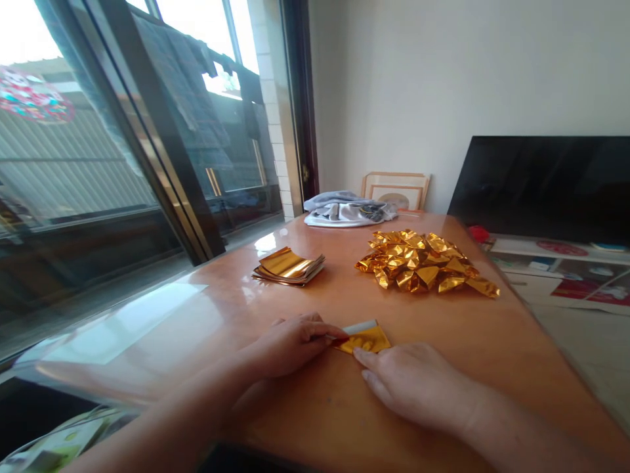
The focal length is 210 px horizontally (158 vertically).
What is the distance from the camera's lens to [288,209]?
1722 mm

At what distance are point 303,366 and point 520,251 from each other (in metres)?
1.444

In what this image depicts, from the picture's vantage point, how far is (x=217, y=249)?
0.956 m

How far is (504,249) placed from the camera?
3.473 feet

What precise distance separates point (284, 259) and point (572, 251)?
5.803ft

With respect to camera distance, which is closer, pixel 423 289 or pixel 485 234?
pixel 423 289

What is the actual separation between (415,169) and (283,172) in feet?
3.452

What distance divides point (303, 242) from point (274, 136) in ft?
3.153

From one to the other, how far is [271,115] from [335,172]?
56.4 centimetres

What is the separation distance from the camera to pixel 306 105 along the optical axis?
4.162 ft

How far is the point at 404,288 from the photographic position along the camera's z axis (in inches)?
17.51

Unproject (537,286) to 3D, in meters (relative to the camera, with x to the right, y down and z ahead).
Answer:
(1.467, 0.435, 1.130)

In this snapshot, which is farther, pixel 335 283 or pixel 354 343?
pixel 335 283

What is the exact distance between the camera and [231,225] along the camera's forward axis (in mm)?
3060

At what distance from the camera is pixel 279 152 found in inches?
57.83

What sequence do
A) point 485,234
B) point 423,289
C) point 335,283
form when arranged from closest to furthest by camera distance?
point 423,289 → point 335,283 → point 485,234

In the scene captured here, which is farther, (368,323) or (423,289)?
(423,289)

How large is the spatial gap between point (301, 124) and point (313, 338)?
144.4cm

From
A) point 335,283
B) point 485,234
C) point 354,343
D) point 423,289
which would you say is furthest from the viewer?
point 485,234

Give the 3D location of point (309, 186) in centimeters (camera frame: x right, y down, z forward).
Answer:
(-3.0, -47.3, 155.1)

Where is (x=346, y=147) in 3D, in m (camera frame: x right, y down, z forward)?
(0.231, -0.848, 1.525)

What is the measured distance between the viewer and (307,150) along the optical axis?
1378 millimetres

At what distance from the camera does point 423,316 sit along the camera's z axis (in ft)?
1.206
